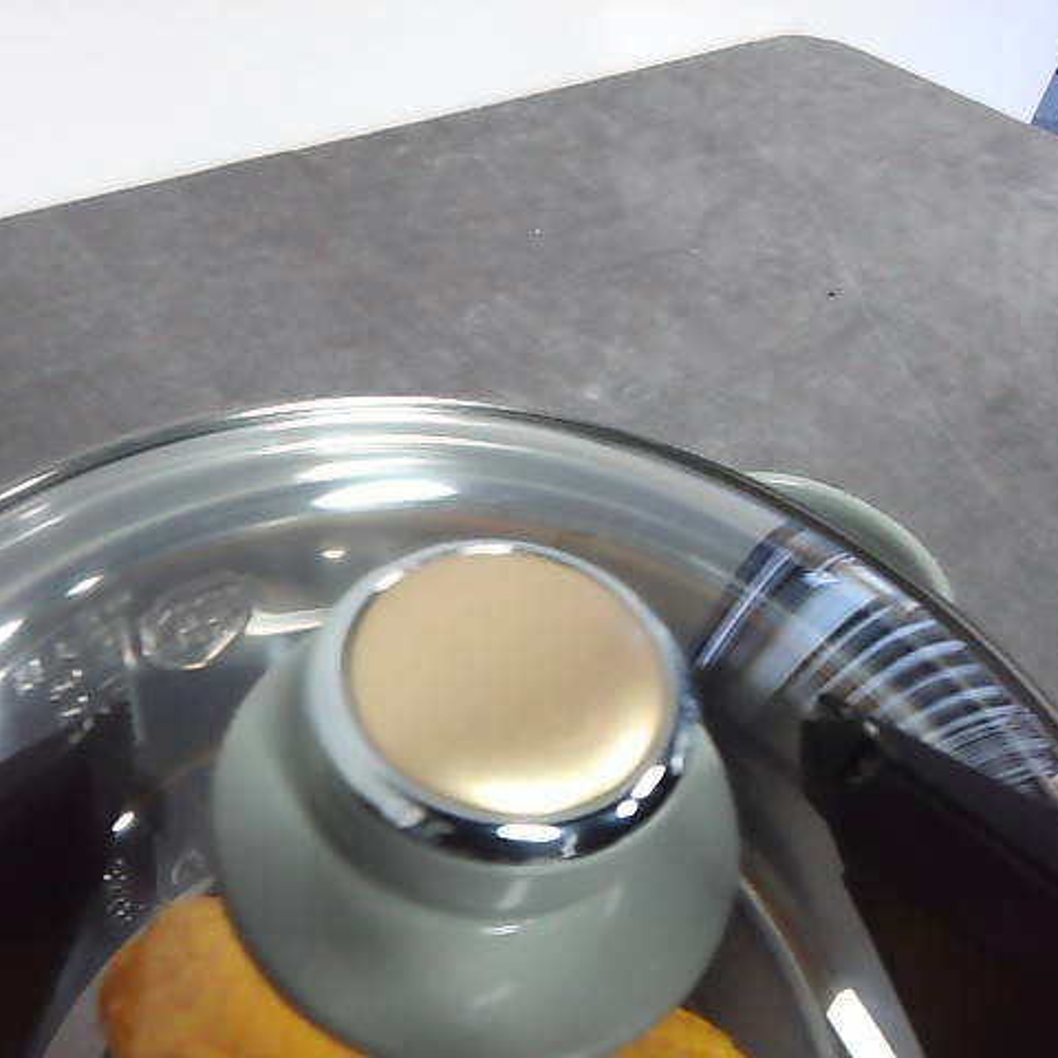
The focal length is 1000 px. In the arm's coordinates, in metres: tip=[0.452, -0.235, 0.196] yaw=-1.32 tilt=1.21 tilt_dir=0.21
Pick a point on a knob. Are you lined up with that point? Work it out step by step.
Knob: at (501, 706)
Where the gripper would land, going straight down: (471, 731)
Offset right in the picture ≈ 0.002 m
Offset up in the picture ≈ -0.006 m, ignoring height (the point only appears above the landing spot because of the viewpoint)
Picture right, in the arm's axes = (cos(yaw), sin(yaw)) = (cos(-1.32), sin(-1.32)) = (0.248, -0.969)
Picture up, in the arm's axes = (-sin(yaw), cos(yaw)) = (0.969, 0.248)
Move = offset right × picture right + offset up × picture up = 0.002 × (0.248, -0.969) + (-0.006) × (0.969, 0.248) = (-0.005, -0.003) m
Goal = tip + move = (0.452, -0.235) + (-0.005, -0.003) = (0.447, -0.238) m
Distance to move = √((-0.005)² + (-0.003)²) = 0.006 m
Lined up (within 0.02 m)? 0.006 < 0.02, so yes
